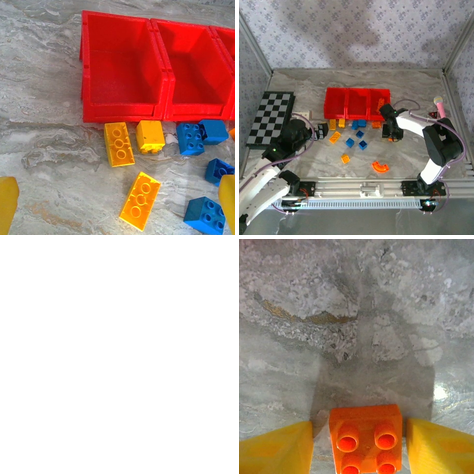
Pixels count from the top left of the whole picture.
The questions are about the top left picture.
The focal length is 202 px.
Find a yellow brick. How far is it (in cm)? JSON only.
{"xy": [140, 200], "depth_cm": 25.3}
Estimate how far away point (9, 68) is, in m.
0.336
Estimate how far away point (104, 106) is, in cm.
28.0
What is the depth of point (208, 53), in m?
0.368
